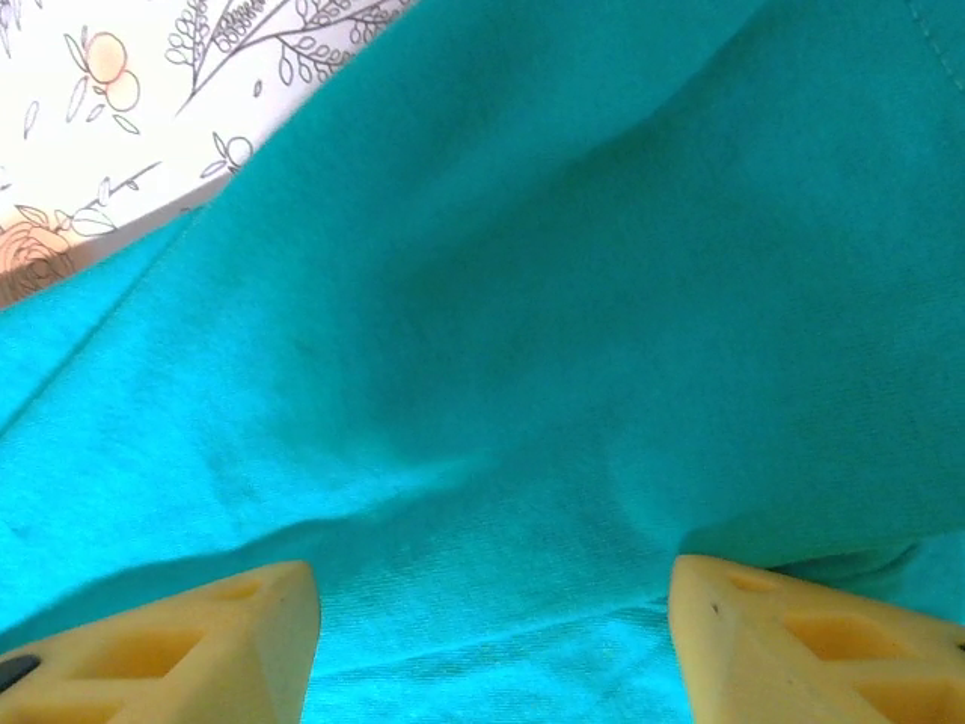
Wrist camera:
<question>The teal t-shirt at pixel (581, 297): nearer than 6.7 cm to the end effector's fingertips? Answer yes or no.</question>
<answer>Yes</answer>
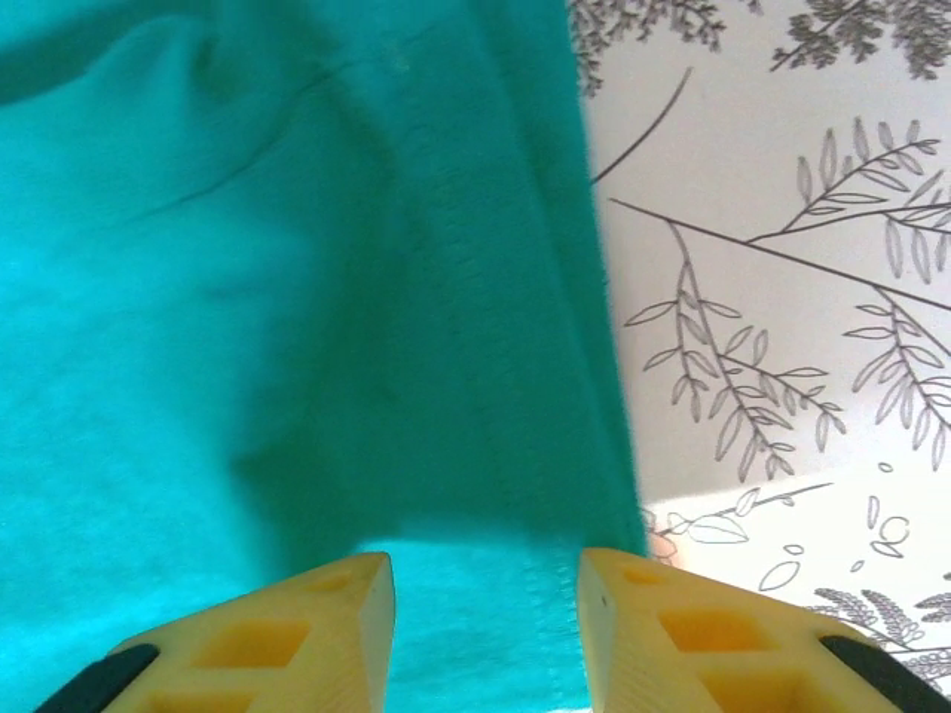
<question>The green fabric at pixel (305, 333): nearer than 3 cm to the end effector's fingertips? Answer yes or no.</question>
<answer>No</answer>
